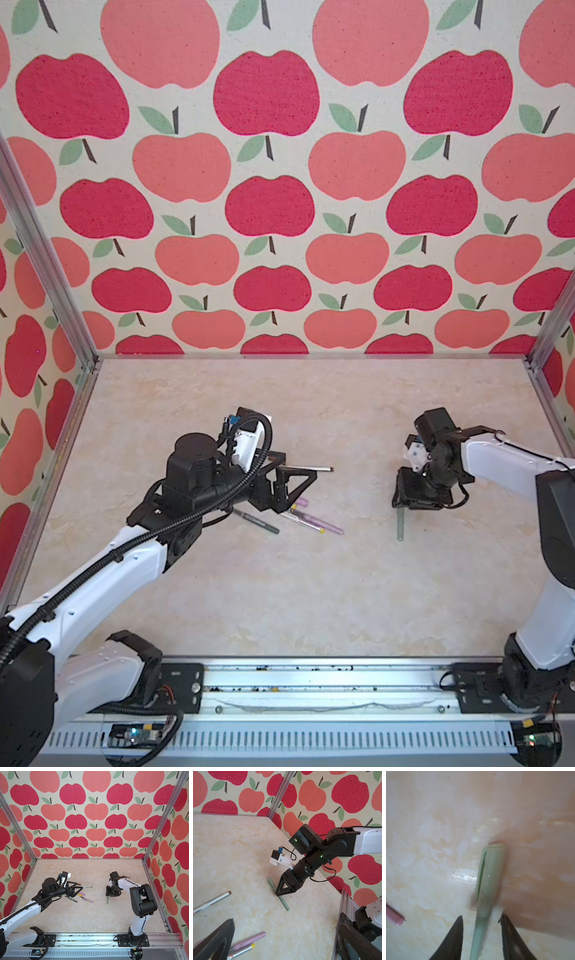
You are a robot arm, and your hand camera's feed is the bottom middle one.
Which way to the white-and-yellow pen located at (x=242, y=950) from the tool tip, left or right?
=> left
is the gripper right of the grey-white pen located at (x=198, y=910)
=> yes
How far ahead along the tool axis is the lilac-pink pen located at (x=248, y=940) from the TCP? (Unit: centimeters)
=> 9.0 centimeters
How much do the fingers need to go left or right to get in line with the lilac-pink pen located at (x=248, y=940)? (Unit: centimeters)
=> 8.5 centimeters left
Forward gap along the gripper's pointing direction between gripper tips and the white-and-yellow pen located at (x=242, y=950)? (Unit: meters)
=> 0.070 meters
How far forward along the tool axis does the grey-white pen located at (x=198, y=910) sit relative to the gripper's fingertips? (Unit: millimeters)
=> 111 millimeters
